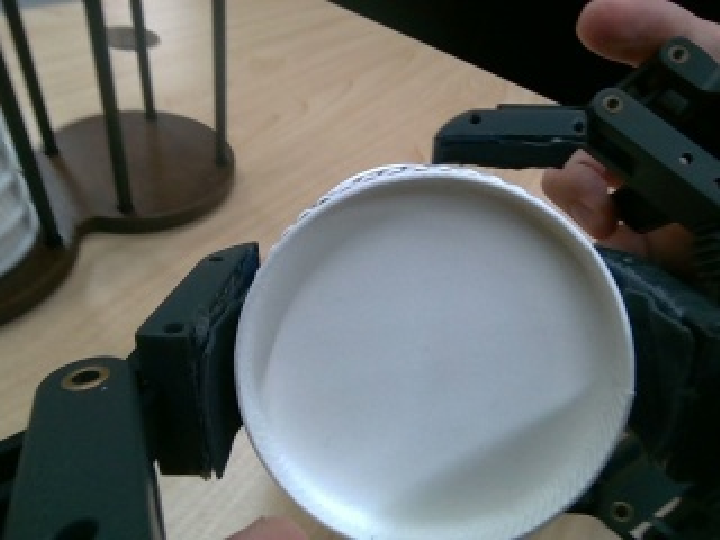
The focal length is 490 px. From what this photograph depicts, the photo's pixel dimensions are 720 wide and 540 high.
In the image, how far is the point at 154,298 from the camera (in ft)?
0.756

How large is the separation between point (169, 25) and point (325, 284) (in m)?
0.458

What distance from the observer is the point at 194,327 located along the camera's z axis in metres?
0.073

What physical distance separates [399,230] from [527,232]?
0.021 meters

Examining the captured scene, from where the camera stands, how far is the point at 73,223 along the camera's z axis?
23.9 cm

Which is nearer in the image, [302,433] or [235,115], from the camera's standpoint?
[302,433]

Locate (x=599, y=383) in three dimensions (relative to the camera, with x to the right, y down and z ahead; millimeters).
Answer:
(39, 19, 78)

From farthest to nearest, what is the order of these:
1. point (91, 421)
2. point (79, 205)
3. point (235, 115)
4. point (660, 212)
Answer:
point (235, 115) → point (79, 205) → point (660, 212) → point (91, 421)

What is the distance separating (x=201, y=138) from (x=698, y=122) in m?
0.264

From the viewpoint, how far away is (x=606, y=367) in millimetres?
78

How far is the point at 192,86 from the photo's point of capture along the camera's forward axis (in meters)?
0.375

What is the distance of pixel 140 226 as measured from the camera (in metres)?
0.255

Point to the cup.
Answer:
(433, 361)

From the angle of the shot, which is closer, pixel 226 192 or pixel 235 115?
pixel 226 192

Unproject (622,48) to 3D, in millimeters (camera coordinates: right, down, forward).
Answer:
(78, -66, 143)

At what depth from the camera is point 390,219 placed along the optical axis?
0.262 feet

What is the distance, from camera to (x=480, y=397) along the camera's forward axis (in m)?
0.081

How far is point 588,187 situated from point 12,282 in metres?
0.230
